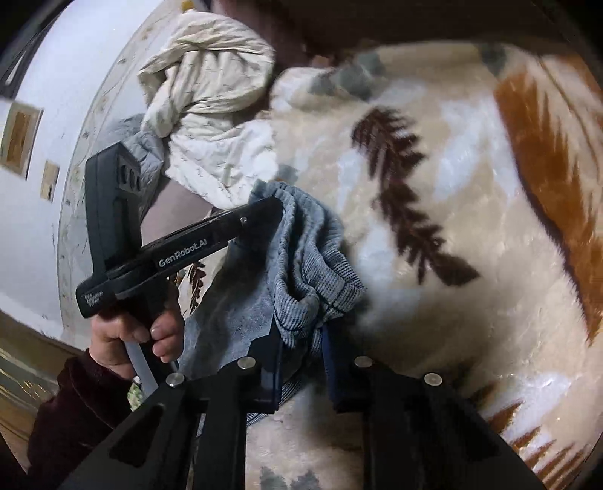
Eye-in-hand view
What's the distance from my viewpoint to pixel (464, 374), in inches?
3 inches

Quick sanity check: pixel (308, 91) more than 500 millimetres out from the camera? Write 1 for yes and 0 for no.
0

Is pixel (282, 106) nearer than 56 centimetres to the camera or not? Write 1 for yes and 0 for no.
1

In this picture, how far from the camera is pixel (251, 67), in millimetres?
343 millimetres

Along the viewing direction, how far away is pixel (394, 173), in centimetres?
15 centimetres

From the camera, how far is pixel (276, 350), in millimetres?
87 millimetres

